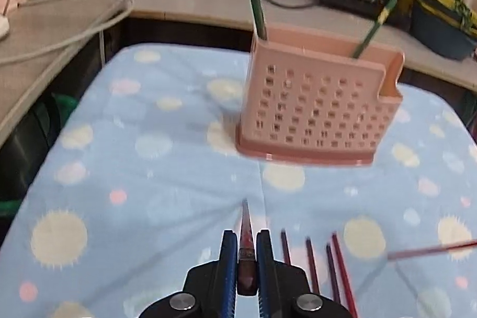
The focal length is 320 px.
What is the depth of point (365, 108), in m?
0.34
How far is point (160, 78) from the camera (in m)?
0.48
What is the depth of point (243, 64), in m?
0.55
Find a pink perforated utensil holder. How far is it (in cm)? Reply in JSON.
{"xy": [316, 104], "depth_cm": 33.7}
